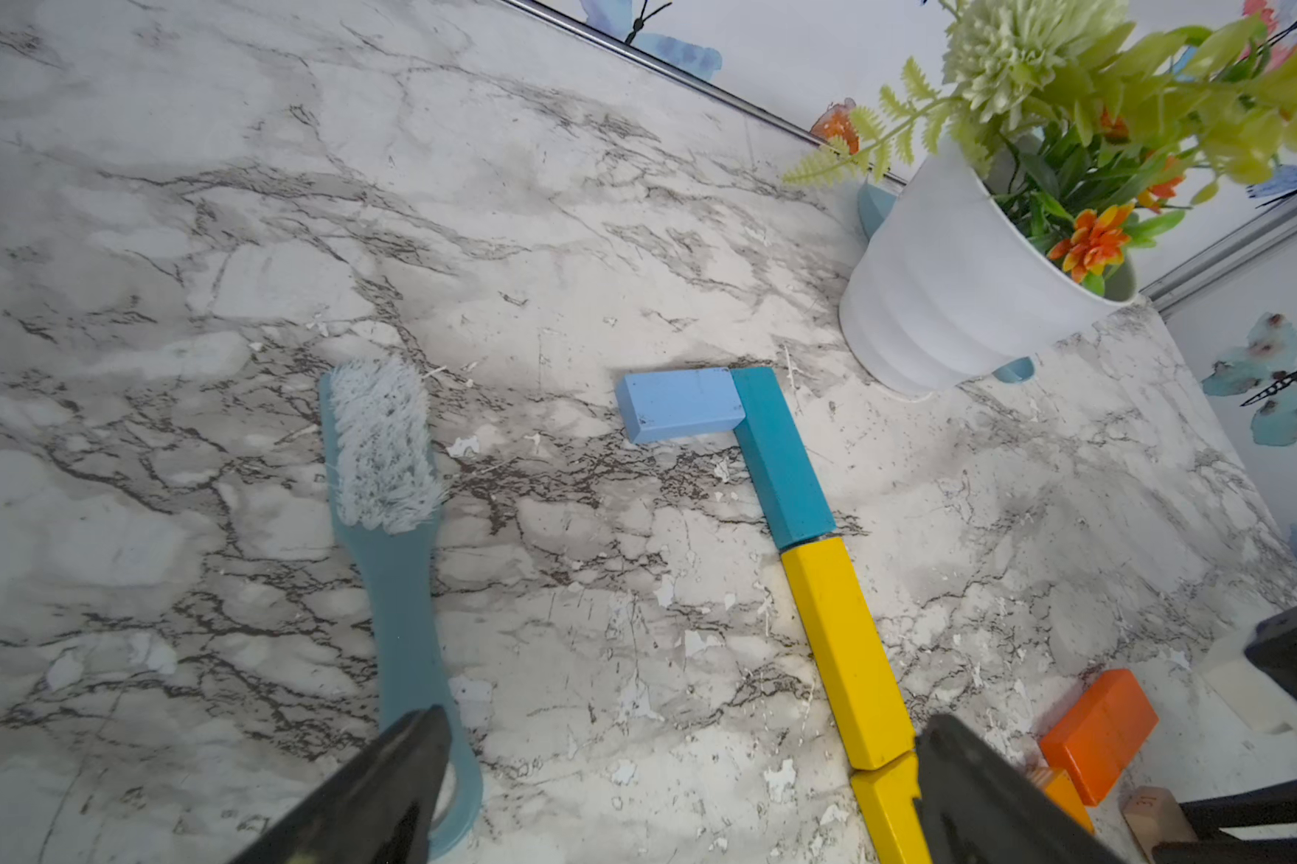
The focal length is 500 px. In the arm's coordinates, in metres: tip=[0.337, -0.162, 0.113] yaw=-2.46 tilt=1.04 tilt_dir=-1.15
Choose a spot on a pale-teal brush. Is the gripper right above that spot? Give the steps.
Pale-teal brush: at (390, 489)
Going straight down, the gripper lands at: (557, 741)
Offset right in the picture ≈ -0.072 m
Offset up in the picture ≈ 0.073 m
Picture right, in the arm's axes = (cos(yaw), sin(yaw)) = (cos(-2.46), sin(-2.46)) = (-0.777, -0.630)
Picture up, in the arm's axes = (-sin(yaw), cos(yaw)) = (0.630, -0.777)
Move = offset right · picture right + offset up · picture up = -0.072 · (-0.777, -0.630) + 0.073 · (0.630, -0.777) = (0.102, -0.011) m
New position = tip + move = (0.337, -0.162) + (0.102, -0.011) = (0.439, -0.173) m
Distance to move = √(0.102² + (-0.011)²) = 0.103 m
Lined up (within 0.02 m)? 0.103 ≥ 0.02, so no
